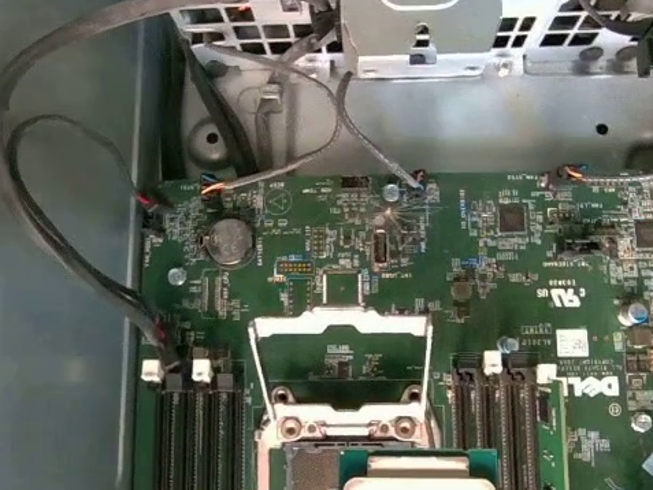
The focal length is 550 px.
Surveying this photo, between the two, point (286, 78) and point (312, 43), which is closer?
point (312, 43)

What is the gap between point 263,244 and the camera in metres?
0.240

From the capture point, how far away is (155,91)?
0.873 ft

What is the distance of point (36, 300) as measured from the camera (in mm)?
170

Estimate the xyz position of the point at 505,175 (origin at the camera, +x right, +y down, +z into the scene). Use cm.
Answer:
(7.9, -3.0, 23.7)

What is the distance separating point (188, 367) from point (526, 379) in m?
0.135

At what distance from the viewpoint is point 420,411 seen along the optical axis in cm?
20.4

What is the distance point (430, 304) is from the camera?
0.228m

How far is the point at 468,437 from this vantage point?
213 millimetres

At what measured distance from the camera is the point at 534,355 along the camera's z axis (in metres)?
0.217

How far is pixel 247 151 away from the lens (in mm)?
260

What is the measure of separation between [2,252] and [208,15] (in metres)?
0.133

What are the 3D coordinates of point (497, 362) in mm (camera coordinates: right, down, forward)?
(65, 45, 204)

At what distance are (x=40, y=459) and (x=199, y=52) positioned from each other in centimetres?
18.5

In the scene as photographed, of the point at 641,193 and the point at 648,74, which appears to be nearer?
the point at 648,74

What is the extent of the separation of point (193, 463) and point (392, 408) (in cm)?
8.6

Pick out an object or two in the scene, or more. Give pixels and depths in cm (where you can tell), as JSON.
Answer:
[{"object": "green motherboard", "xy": [527, 268], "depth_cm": 22.8}, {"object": "cpu cover", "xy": [341, 323]}]
